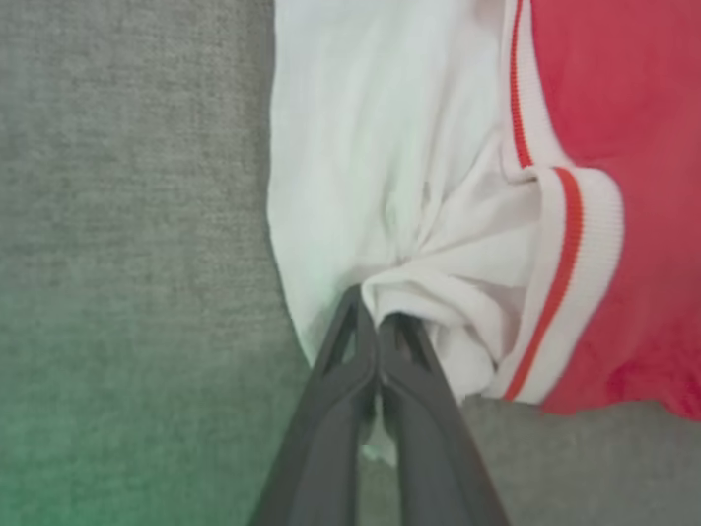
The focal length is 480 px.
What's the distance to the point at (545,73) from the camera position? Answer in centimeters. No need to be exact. 14
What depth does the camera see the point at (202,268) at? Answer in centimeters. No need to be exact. 10
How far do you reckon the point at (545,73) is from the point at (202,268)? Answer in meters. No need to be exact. 0.11
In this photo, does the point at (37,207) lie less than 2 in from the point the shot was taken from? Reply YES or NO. NO
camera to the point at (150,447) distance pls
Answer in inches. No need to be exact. 3
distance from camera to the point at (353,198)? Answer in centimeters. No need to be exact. 11
